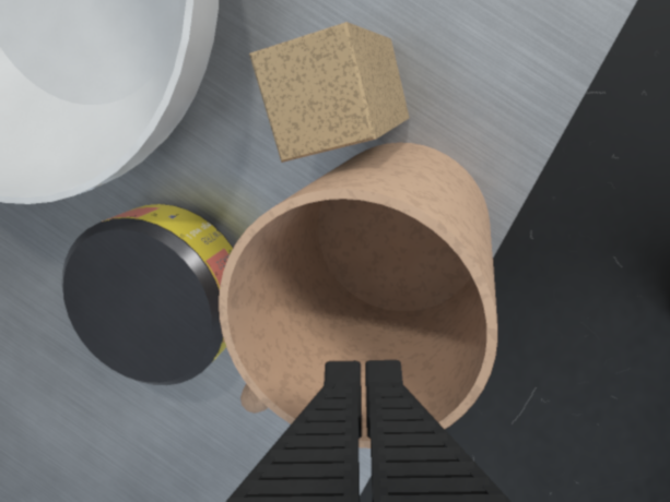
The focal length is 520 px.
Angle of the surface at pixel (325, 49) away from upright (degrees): 90
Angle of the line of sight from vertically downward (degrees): 24
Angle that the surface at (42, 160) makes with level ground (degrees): 53
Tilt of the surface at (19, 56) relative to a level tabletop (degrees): 0
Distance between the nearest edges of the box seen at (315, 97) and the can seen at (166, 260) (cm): 7.6
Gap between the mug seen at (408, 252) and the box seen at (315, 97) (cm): 0.8
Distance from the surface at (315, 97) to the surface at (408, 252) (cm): 9.9
